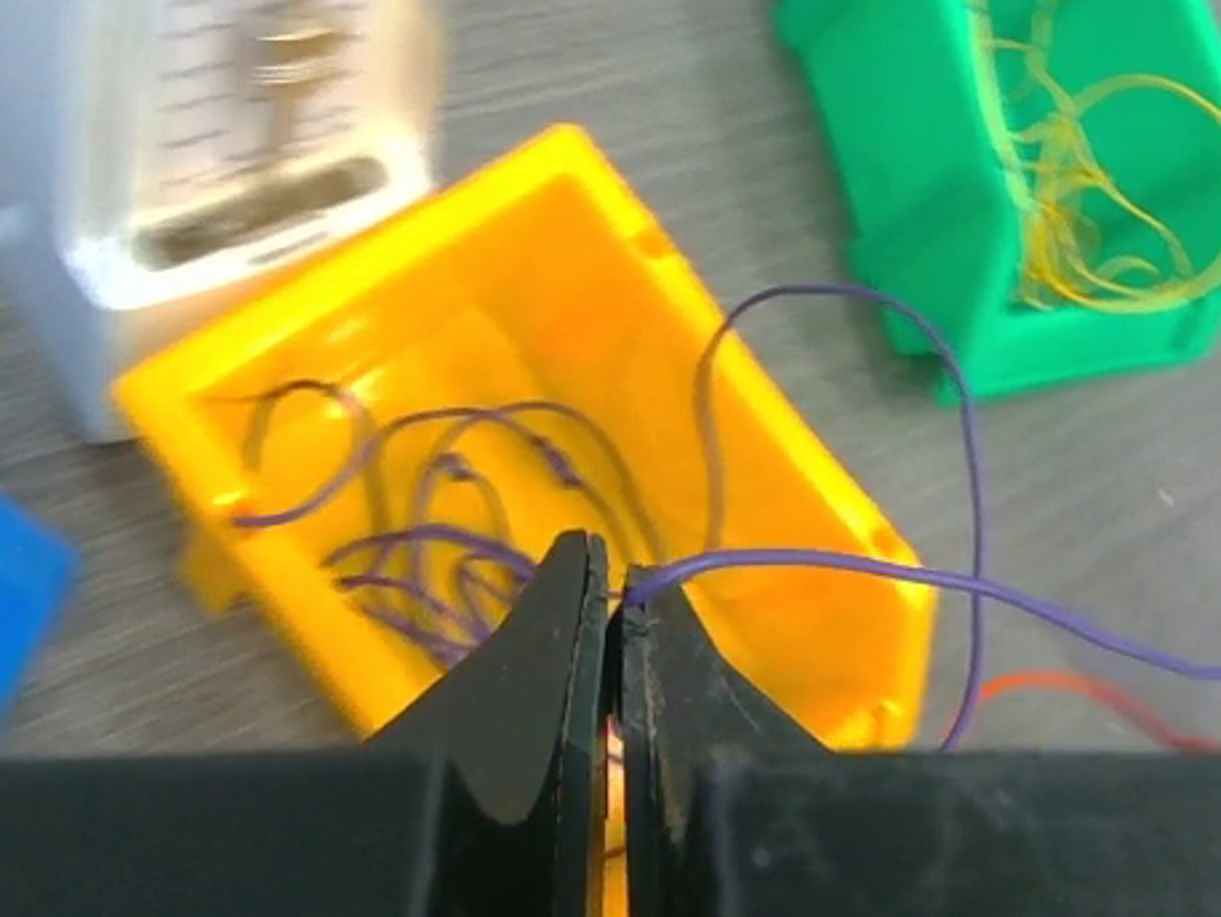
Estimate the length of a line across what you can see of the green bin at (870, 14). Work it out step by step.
Actual size ≈ 13.3 cm
Opposite edges: (830, 145), (1214, 23)
Apparent size = √((1214 − 830)² + (145 − 23)²) = 403 px
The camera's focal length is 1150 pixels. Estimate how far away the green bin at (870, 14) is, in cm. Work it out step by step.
Depth = focal length × actual size ÷ apparent size = 1150 × 13.3 ÷ 403 = 38.0 cm
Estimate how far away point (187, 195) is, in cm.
22.8
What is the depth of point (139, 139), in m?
0.206
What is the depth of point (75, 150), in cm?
20.4
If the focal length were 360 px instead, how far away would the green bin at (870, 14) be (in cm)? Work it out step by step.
Depth = focal length × actual size ÷ apparent size = 360 × 13.3 ÷ 403 = 11.9 cm
